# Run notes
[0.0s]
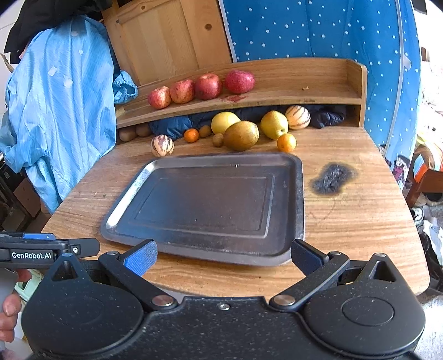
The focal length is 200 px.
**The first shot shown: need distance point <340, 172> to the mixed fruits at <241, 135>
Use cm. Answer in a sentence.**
Measured point to point, point <340, 172> and the mixed fruits at <241, 135> are 17.8 cm apart.

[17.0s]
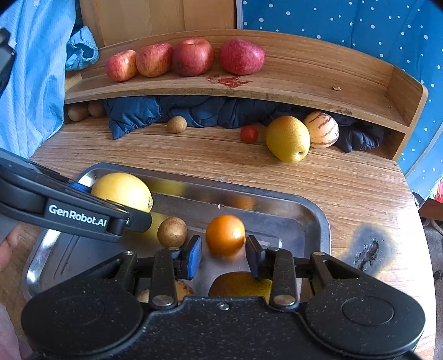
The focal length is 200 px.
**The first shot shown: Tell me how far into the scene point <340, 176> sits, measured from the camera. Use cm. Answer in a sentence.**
Point <340, 176> is at a depth of 27.9 cm.

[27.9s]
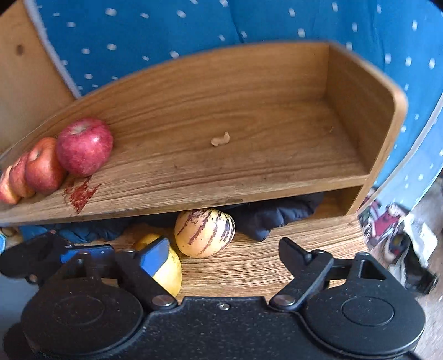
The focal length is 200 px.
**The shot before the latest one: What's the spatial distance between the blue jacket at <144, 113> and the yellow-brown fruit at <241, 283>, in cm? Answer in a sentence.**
The blue jacket at <144, 113> and the yellow-brown fruit at <241, 283> sit about 28.5 cm from each other.

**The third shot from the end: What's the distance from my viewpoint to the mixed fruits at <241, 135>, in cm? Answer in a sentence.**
The mixed fruits at <241, 135> sit 35.1 cm from the camera.

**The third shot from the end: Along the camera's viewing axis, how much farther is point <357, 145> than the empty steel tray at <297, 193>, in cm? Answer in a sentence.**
Depth-wise, point <357, 145> exceeds the empty steel tray at <297, 193> by 6.6 cm.

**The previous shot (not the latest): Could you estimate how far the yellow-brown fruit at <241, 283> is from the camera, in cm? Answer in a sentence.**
Relative to the camera, the yellow-brown fruit at <241, 283> sits at a depth of 11.6 cm.

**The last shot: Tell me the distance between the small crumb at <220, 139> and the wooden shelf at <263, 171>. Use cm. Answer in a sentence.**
A string stretched from the small crumb at <220, 139> to the wooden shelf at <263, 171> would measure 5.2 cm.

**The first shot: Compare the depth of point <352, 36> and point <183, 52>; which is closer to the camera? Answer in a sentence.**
Measured from the camera, the closer of point <352, 36> and point <183, 52> is point <352, 36>.

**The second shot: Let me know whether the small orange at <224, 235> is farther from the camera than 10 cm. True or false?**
True

